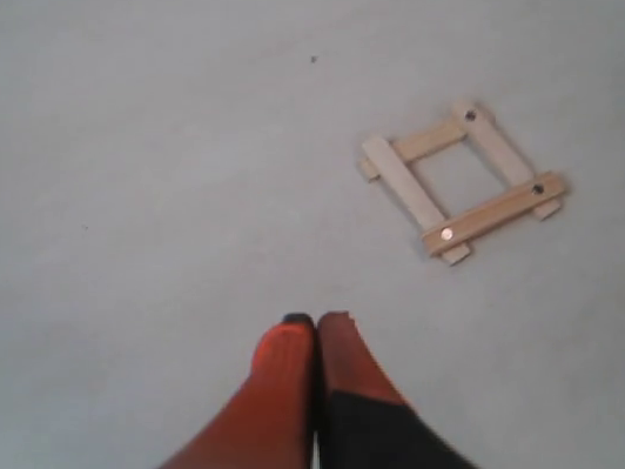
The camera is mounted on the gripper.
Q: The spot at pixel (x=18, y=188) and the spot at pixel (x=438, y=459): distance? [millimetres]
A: 442 millimeters
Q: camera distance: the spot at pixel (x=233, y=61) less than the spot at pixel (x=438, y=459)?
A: No
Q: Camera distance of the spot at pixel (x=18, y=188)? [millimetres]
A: 439 millimeters
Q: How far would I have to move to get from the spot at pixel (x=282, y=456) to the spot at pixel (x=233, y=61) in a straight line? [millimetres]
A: 450 millimeters
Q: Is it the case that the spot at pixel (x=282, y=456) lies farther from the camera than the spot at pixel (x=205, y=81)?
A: No
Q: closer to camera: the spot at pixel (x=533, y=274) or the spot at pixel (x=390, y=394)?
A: The spot at pixel (x=390, y=394)
